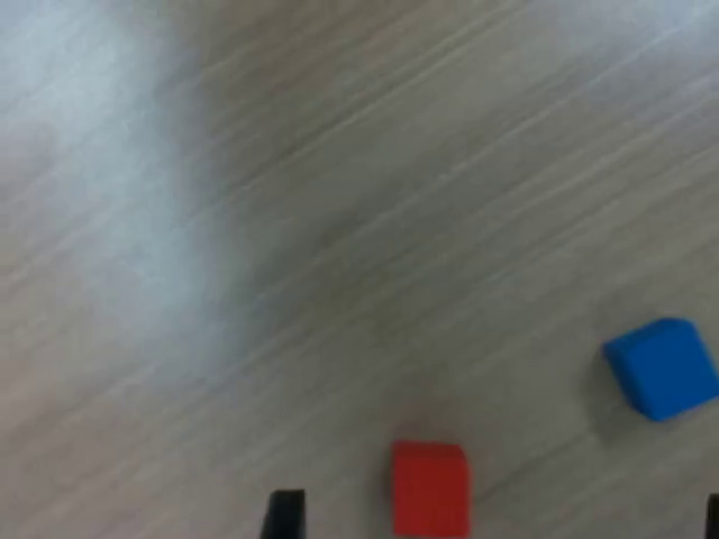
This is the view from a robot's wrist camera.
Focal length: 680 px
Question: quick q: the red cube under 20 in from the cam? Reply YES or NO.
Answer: YES

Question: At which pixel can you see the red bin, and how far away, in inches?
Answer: Red bin not found

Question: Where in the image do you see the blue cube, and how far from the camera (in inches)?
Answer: 664,366, 9 in

